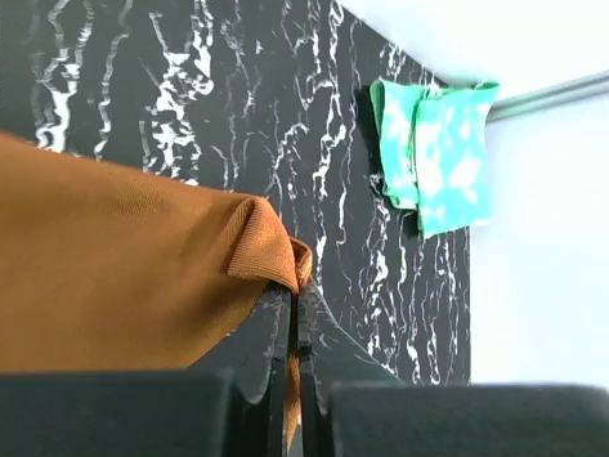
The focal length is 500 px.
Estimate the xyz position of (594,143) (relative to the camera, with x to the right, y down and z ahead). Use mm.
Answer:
(478, -140, 821)

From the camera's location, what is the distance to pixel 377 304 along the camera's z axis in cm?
68.6

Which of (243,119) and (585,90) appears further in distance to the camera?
(585,90)

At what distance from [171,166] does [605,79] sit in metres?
0.726

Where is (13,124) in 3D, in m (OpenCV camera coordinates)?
(-0.224, -0.080, 0.383)

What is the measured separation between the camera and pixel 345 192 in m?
0.660

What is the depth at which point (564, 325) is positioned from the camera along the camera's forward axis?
0.802 meters

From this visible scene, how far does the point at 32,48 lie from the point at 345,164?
386 millimetres

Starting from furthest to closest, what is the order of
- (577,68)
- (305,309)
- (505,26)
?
(577,68), (505,26), (305,309)

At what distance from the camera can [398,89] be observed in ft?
2.371

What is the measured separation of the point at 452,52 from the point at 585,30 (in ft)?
0.613

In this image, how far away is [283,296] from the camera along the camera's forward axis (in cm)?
12.8

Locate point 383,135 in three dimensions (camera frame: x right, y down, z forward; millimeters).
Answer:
(110, -130, 707)

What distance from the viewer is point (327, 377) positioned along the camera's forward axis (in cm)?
7.9

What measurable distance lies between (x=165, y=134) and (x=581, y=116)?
0.710 m

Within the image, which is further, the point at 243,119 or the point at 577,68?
the point at 577,68

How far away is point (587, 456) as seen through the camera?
31mm

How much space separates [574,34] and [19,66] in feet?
2.348

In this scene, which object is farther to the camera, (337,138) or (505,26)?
(505,26)

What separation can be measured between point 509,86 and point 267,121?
1.748 ft

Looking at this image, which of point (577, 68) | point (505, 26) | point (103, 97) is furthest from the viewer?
point (577, 68)

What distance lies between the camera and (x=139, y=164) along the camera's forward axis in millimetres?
456

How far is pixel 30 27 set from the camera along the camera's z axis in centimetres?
39.9
